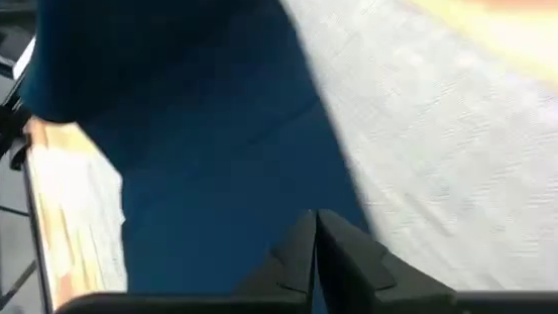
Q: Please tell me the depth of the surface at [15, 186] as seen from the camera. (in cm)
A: 48.3cm.
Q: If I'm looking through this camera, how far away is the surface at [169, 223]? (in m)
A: 0.273m.
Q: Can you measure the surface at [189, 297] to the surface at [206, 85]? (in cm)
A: 25.8cm.
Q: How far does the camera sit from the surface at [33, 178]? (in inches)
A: 18.0in.
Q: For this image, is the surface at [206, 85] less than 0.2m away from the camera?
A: Nope.
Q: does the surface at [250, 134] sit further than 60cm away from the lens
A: Nope.
